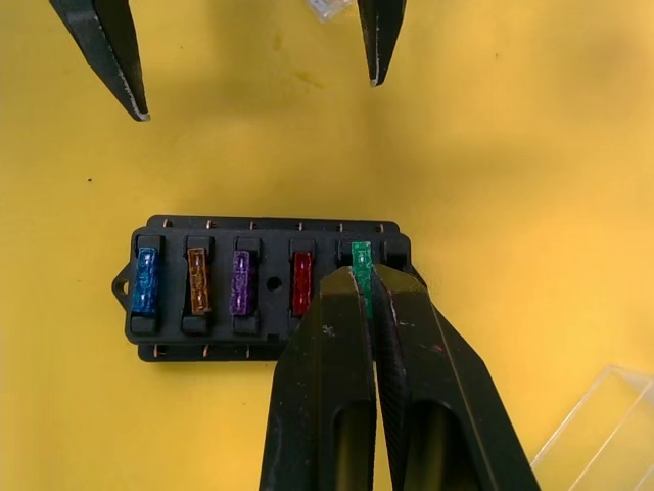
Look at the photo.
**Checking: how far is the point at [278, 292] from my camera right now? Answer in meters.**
0.128 m.

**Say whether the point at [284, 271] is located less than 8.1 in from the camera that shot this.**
Yes.

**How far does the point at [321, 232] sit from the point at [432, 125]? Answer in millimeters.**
79 mm.

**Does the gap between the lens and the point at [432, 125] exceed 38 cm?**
No.

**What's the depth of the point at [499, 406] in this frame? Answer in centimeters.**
6.0 cm.

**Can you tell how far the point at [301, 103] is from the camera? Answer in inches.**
6.7 in.

